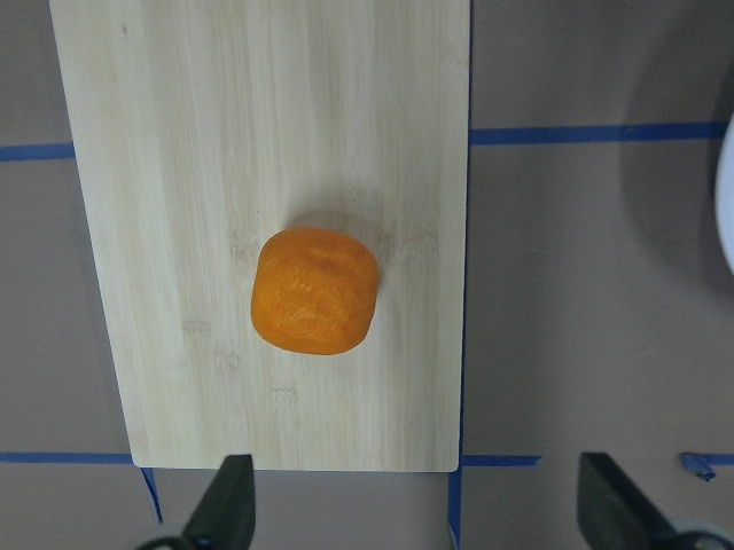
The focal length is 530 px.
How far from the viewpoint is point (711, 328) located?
14.15 inches

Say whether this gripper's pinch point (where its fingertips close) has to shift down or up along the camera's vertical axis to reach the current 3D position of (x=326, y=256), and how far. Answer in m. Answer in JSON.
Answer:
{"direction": "up", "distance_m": 0.069}

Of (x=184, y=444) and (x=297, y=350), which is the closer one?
(x=297, y=350)

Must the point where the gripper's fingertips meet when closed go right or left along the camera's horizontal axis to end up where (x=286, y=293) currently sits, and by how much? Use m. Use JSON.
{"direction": "left", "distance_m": 0.057}

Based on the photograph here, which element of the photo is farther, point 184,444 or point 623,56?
point 184,444

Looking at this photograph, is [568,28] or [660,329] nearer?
[568,28]

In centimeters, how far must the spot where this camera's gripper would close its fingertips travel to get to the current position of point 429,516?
29.0

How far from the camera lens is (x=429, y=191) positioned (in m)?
0.329

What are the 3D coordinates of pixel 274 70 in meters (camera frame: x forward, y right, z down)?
(0.310, -0.056, -0.121)

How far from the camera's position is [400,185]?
32.8cm

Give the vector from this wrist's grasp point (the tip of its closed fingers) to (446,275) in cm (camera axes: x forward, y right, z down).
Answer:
(18.5, 3.7, -5.9)

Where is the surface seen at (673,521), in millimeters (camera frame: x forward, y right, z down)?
(410, 235, 190)

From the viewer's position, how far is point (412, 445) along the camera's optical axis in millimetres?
385

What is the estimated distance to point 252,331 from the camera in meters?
0.362

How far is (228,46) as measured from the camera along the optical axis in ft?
1.009

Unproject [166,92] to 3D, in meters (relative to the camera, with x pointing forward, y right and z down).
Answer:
(0.316, -0.121, -0.110)

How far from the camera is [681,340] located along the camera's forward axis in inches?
14.30

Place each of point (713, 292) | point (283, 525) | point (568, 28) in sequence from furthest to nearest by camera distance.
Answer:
point (283, 525) → point (713, 292) → point (568, 28)

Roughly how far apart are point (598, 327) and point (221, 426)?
0.899 feet

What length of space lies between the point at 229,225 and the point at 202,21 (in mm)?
119

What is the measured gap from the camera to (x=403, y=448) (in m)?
0.386

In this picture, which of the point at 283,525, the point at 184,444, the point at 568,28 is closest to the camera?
the point at 568,28

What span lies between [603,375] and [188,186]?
0.308 metres

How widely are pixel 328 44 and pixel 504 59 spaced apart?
103mm

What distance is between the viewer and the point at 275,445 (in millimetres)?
389

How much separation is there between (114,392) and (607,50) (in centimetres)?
40.1

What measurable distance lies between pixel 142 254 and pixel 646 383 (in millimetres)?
355
